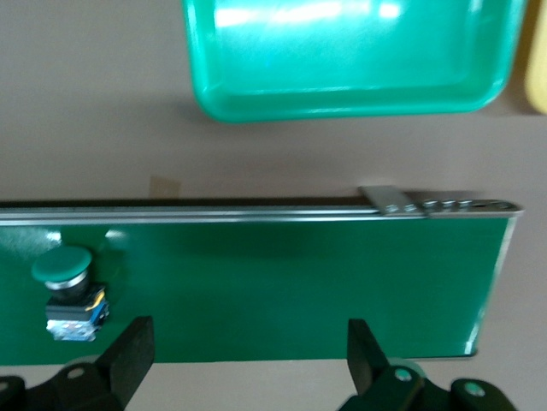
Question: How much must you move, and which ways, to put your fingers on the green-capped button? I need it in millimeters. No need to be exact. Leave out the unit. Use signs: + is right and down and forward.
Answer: [-157, -4, 98]

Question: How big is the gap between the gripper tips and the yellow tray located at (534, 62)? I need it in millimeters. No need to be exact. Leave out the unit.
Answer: 288

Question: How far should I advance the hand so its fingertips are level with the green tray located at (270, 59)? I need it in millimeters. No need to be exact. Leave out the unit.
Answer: 134

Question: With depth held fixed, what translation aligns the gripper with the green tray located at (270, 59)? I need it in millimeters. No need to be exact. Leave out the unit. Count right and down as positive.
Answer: [8, -169]

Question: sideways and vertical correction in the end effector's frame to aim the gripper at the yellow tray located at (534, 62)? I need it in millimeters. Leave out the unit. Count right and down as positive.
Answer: [213, -161]

